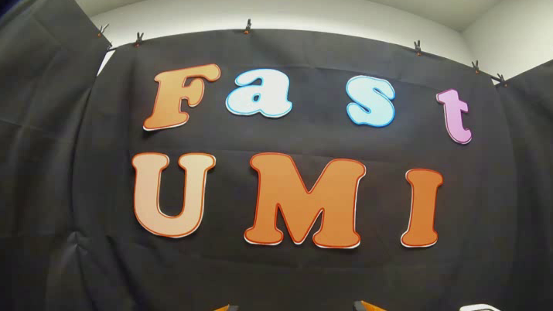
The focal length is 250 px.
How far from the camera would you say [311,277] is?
0.609m

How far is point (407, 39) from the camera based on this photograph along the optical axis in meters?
1.380

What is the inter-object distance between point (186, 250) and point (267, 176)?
35.6cm

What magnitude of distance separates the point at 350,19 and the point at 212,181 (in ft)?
5.248

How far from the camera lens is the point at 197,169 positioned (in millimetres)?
717

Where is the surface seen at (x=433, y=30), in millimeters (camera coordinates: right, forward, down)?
(1176, 1392, -1199)

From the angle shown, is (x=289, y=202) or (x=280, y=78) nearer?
(x=289, y=202)

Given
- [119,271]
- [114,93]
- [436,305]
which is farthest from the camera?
[114,93]

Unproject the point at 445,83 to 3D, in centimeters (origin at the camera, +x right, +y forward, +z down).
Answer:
(70.1, 83.0, -38.6)

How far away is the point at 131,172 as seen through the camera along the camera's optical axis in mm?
741

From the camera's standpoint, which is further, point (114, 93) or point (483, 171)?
point (114, 93)

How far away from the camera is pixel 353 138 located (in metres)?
0.730

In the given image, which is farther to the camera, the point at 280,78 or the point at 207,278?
the point at 280,78

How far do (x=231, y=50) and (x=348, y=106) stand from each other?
1.791 ft

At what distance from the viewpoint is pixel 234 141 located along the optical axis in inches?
29.48

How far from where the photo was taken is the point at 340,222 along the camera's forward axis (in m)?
0.637

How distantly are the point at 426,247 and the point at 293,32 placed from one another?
1.080 m

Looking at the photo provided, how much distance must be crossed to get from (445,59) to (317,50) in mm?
650

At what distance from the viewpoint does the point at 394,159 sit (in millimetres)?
698

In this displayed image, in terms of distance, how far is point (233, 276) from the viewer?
24.55 inches

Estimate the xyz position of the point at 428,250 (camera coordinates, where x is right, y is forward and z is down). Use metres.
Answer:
(0.474, 0.598, 0.314)

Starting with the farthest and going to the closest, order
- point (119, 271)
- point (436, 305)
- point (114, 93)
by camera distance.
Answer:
1. point (114, 93)
2. point (119, 271)
3. point (436, 305)

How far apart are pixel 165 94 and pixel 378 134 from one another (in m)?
0.776
